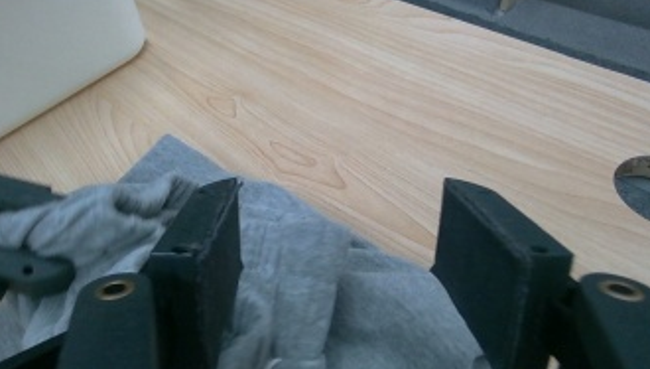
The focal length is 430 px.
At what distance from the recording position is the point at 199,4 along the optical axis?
39.8 centimetres

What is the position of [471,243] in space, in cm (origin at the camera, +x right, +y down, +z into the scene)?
(3.0, 1.2, 8.8)

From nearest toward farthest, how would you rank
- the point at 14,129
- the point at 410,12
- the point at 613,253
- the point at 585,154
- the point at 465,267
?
the point at 465,267
the point at 613,253
the point at 585,154
the point at 14,129
the point at 410,12

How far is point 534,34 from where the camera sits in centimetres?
132.4

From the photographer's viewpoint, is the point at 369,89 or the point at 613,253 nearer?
the point at 613,253

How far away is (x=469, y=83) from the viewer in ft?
0.978

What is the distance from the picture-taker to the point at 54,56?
29.2 centimetres

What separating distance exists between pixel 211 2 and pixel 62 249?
1.085 ft

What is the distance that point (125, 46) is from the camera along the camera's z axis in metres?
0.332

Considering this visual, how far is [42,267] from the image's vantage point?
127mm

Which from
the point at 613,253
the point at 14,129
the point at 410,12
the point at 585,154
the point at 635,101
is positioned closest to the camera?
the point at 613,253

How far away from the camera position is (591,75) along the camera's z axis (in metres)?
0.294

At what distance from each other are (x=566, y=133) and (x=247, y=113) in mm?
203

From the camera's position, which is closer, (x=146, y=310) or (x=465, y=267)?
(x=146, y=310)

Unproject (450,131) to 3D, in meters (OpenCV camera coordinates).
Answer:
(0.078, -0.033, 0.271)

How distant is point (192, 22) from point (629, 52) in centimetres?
131.4

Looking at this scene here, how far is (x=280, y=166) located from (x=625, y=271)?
0.184 metres

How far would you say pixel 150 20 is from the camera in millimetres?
386

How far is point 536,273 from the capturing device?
71 millimetres

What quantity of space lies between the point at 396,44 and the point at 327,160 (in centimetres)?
12.9

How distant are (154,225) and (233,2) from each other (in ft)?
1.024

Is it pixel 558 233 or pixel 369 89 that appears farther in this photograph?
pixel 369 89

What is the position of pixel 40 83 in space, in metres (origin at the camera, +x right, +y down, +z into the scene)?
(-0.204, -0.072, 0.295)
